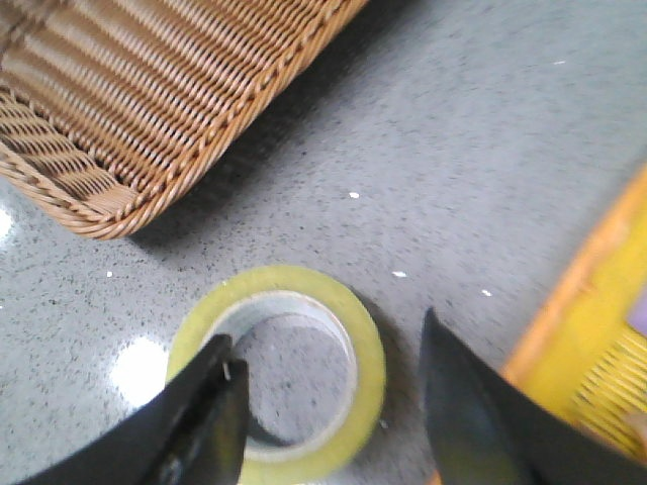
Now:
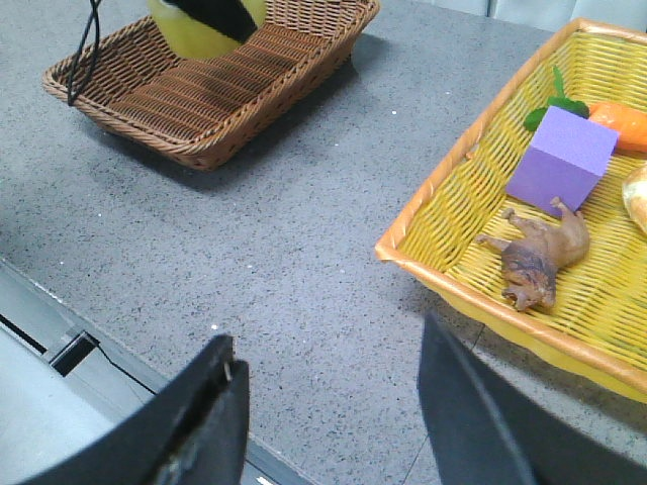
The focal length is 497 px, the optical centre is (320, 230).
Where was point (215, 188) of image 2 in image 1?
[168, 243]
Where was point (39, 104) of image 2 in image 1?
out of view
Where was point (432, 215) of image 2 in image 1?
hidden
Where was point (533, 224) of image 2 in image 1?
out of view
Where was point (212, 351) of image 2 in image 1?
on the gripper
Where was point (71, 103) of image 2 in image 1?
out of view
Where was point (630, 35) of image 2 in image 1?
out of view
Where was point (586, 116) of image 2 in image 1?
out of view
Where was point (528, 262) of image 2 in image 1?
out of view
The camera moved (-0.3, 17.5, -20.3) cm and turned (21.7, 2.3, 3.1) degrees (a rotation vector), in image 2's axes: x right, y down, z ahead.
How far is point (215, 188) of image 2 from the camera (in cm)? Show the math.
Match in image 1: (168, 243)
Lens distortion: small
Without the rotation = (168, 243) rotated by (-21.7, -2.3, -3.1) degrees = (137, 455)
Parallax in y = 455 - 188 = 267 px
Pixels from centre = 455 - 230 = 225 px
Depth = (focal length * move down - pixels from centre * move ahead) / parallax = (497 * 17.5 - 225 * (-20.3)) / 267 = (8697.5 - (-4567.5)) / 267 = 13265 / 267 = 49.7 cm
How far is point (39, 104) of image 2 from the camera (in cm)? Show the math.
Match in image 1: out of view, so can't triangulate
Estimated depth: about 61.7 cm
